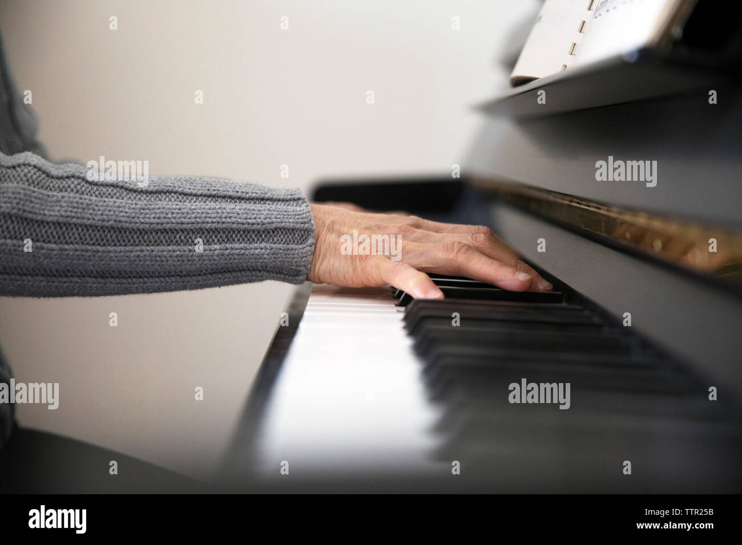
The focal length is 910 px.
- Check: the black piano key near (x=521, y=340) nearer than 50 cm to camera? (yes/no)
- yes
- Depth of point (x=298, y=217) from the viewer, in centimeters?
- about 50.4 cm
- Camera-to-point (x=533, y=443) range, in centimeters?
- about 31.8 cm
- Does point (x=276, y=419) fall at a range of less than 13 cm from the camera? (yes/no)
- no
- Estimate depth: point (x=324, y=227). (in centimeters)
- about 53.4 cm
